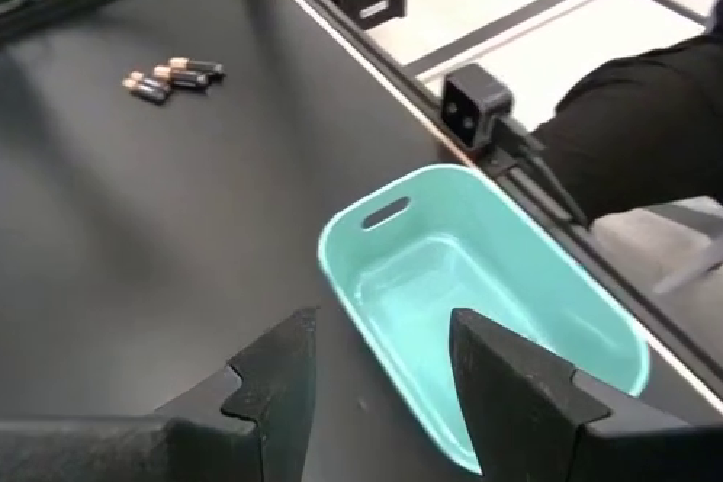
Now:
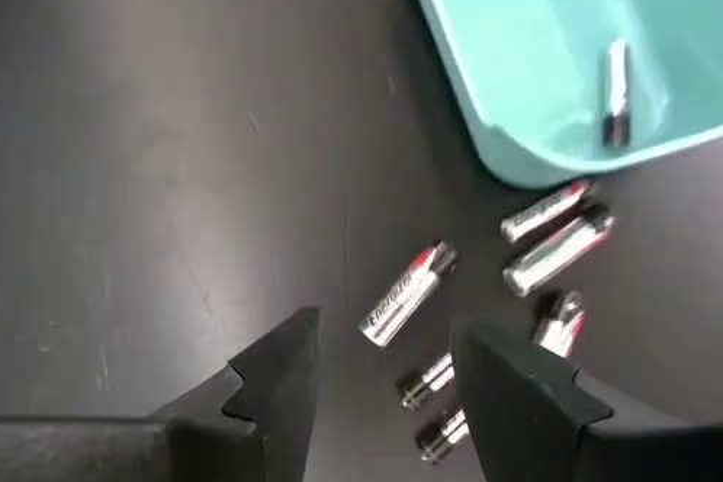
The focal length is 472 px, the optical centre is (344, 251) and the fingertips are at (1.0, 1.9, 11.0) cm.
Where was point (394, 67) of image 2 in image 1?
[364, 393]
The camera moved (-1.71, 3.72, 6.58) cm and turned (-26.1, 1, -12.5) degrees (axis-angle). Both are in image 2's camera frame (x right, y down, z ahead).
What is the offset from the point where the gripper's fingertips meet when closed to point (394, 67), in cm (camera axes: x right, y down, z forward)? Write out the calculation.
Match in image 1: (364, 393)
Lens distortion: small
With the camera's turn undone = (364, 393) rotated by (26.1, -1, 12.5) degrees = (348, 175)
Disparity in y = 175 - 67 = 108 px
Pixels from centre = 175 - 251 = -76 px
Depth = (focal length * move down - pixels from centre * move ahead) / disparity = (472 * 3.72 - (-76) * 6.58) / 108 = (1755.84 - (-500.08)) / 108 = 2255.92 / 108 = 20.9 cm
Right of the camera = (x - centre x) * depth / focal length = (394 - 344) * 20.9 / 472 = 2.2 cm
Down from the camera = (y - centre y) * depth / focal length = (67 - 251) * 20.9 / 472 = -8.1 cm
Offset = (right, down, depth) - fingertips = (2.2, -8.1, 20.9) - (1.0, 1.9, 11.0) = (1.2, -10.0, 9.9) cm
Would the fingertips close on that exact spot? no
